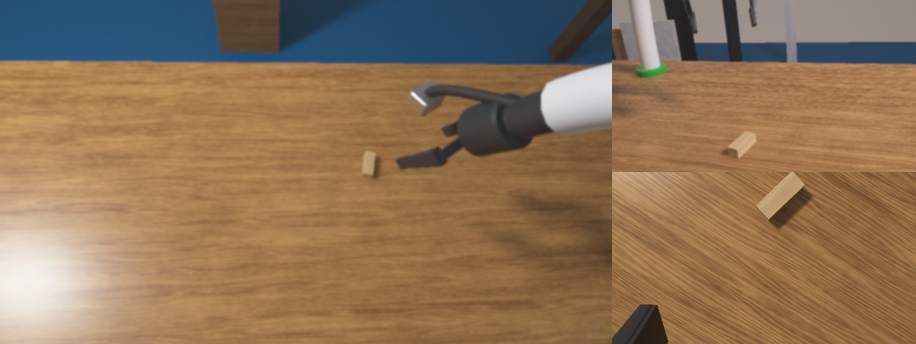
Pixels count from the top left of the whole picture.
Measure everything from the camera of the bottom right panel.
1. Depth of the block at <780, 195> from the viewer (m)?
0.249 m
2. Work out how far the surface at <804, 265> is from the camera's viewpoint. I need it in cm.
26.9 cm
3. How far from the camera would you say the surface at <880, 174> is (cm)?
26.4 cm
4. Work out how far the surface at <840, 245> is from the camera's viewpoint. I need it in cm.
26.8 cm
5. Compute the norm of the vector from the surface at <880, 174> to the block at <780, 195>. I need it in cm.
11.9 cm
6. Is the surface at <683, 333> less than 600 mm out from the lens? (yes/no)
yes
